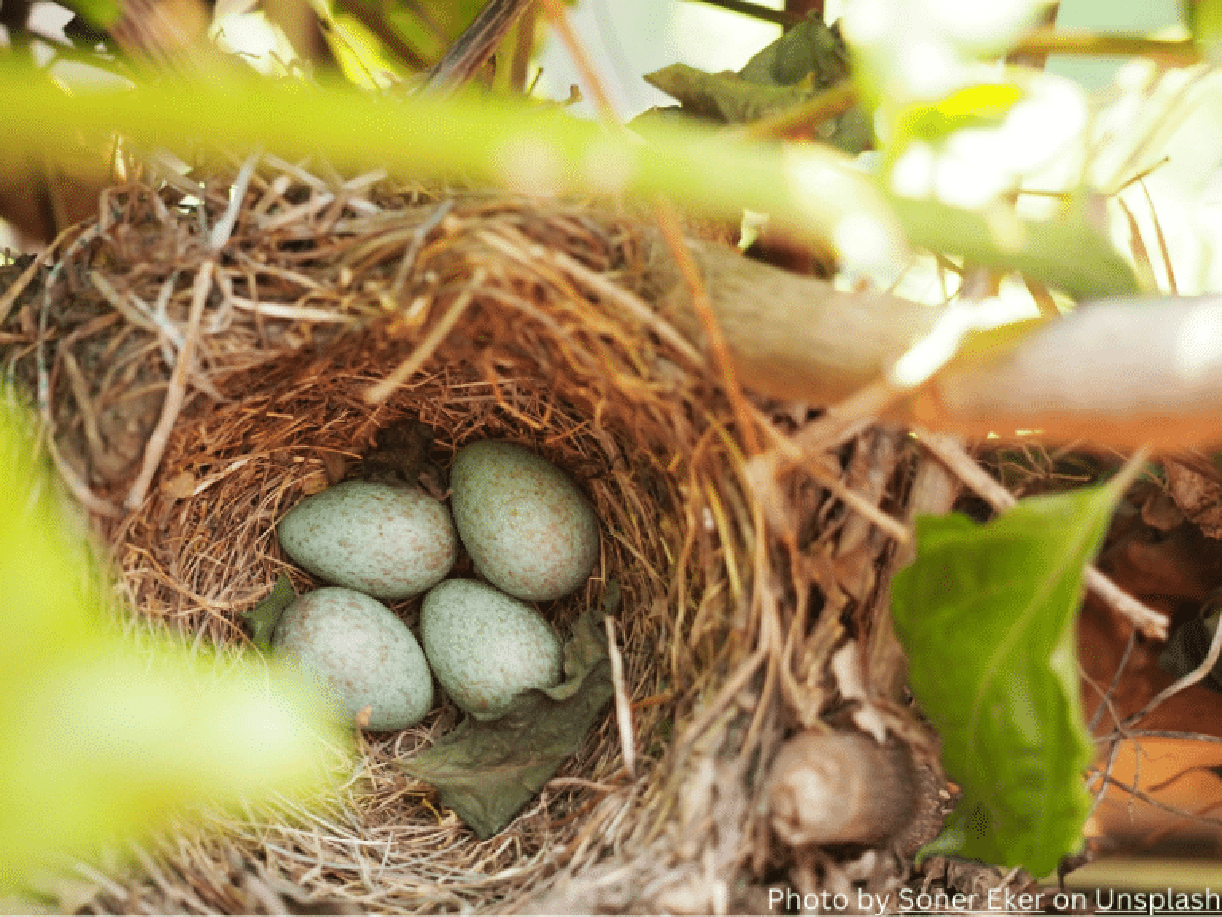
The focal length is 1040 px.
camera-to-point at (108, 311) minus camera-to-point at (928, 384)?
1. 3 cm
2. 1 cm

1. 3 cm

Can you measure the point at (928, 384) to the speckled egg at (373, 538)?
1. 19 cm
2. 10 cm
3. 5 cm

2. 10 cm

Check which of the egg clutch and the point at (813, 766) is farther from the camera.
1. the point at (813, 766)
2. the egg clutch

2. the egg clutch

